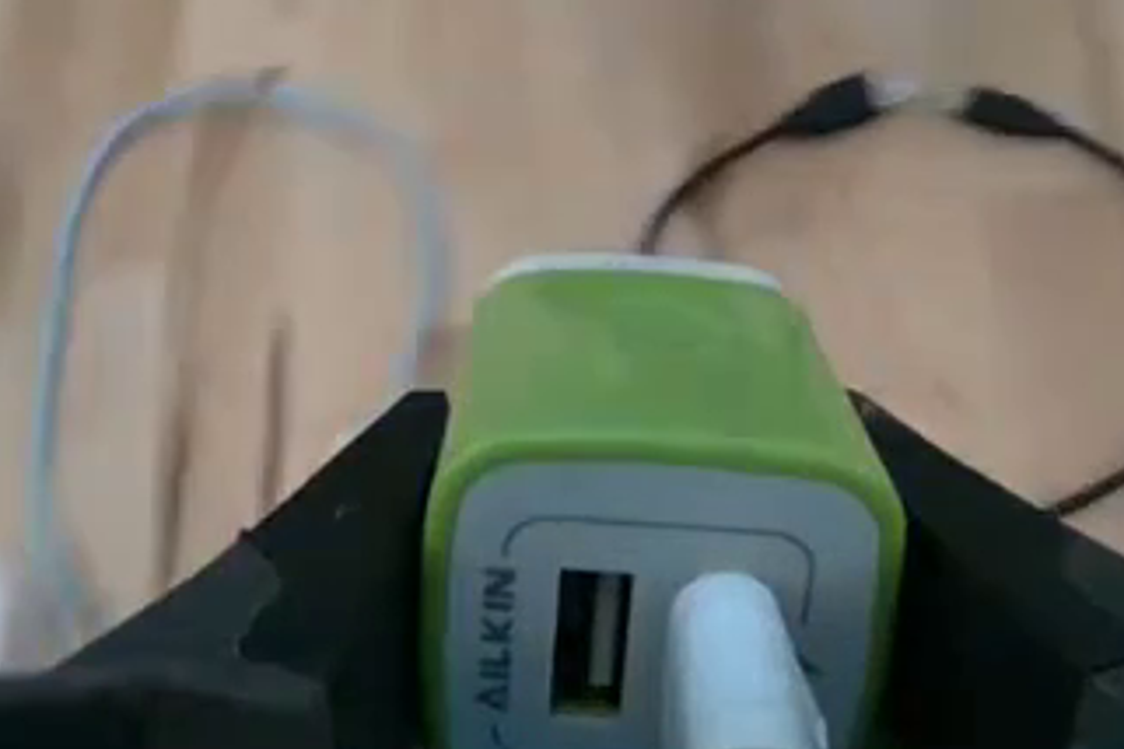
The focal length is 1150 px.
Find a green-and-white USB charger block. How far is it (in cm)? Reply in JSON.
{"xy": [656, 414], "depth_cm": 7.0}
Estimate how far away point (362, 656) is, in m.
0.062
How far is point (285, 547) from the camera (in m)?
0.073
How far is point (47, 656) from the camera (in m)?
0.353
